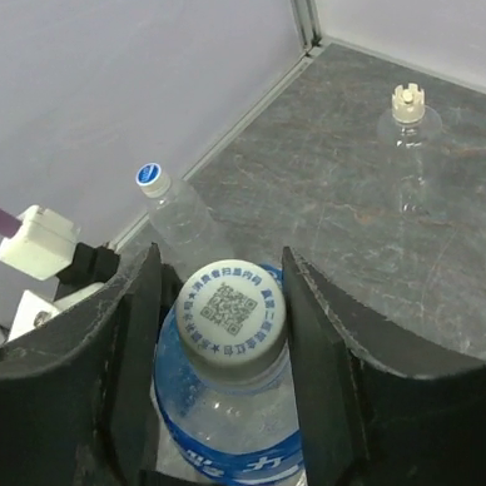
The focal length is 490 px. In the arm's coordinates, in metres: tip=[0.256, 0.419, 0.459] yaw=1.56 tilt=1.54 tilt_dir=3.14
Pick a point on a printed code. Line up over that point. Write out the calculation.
Printed code: at (227, 308)
Where the gripper would land: (361, 478)
Error right in the image ≈ 0.005 m (measured parallel to the ground, though from here the point appears left of the landing spot)
Error up in the image ≈ -0.022 m (measured parallel to the ground, though from here the point appears above the landing spot)
Image right, in the arm's axes = (cos(yaw), sin(yaw)) = (cos(1.56), sin(1.56)) = (0.011, 1.000)
Image up, in the arm's axes = (-sin(yaw), cos(yaw)) = (-1.000, 0.011)
Move = error right × image right + error up × image up = 0.005 × (0.011, 1.000) + (-0.022) × (-1.000, 0.011) = (0.022, 0.005) m
New position = tip + move = (0.256, 0.419) + (0.022, 0.005) = (0.278, 0.424) m
Distance to move = √(0.022² + 0.005²) = 0.023 m
Already lined up (within 0.02 m)? 0.023 ≥ 0.02, so no
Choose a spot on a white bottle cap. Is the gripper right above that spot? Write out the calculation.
White bottle cap: at (152, 179)
Where the gripper would land: (361, 478)
Error right in the image ≈ -0.149 m
Error up in the image ≈ 0.248 m
Image right, in the arm's axes = (cos(yaw), sin(yaw)) = (cos(1.56), sin(1.56)) = (0.011, 1.000)
Image up, in the arm's axes = (-sin(yaw), cos(yaw)) = (-1.000, 0.011)
Move = error right × image right + error up × image up = -0.149 × (0.011, 1.000) + 0.248 × (-1.000, 0.011) = (-0.250, -0.146) m
New position = tip + move = (0.256, 0.419) + (-0.250, -0.146) = (0.006, 0.273) m
Distance to move = √((-0.250)² + (-0.146)²) = 0.290 m
Lined up (within 0.02 m)? 0.290 ≥ 0.02, so no
